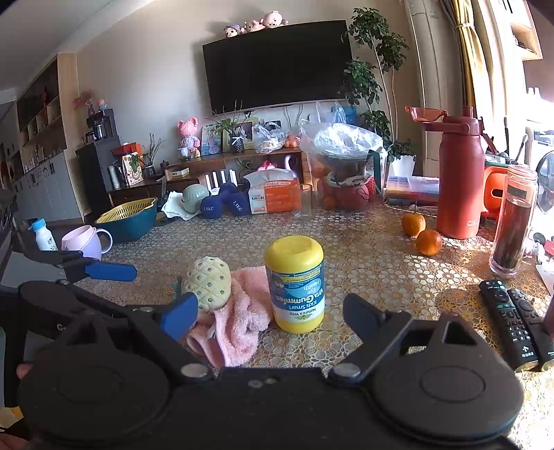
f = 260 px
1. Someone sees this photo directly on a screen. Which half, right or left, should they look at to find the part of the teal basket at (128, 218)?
left
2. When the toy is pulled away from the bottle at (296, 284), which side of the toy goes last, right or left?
right
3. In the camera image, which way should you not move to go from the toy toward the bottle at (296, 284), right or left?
left
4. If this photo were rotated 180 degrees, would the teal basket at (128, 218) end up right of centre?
yes
